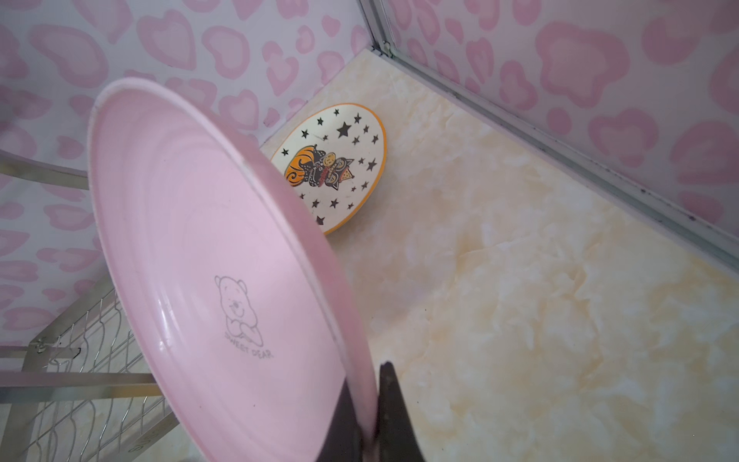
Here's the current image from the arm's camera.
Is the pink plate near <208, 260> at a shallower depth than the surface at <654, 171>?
Yes

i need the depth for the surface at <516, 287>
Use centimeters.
Roughly 24.3 centimeters

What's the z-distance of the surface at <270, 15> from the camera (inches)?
Roughly 16.8 inches

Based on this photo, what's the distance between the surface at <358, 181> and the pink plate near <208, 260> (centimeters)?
Roughly 24.0 centimeters

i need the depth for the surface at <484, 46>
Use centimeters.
Roughly 33.9 centimeters

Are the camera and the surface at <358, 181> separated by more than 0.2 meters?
Yes

